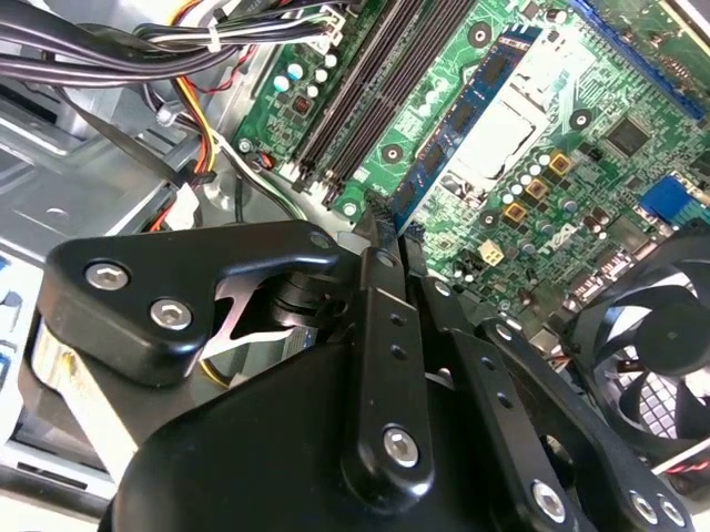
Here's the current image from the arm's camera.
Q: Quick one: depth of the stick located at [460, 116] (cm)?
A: 16.1 cm
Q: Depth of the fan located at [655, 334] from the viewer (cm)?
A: 20.7 cm
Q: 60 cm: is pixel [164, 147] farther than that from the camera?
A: no
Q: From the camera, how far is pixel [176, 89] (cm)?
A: 21.7 cm
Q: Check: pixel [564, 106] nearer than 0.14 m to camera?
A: no
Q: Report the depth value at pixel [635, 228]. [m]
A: 0.273 m
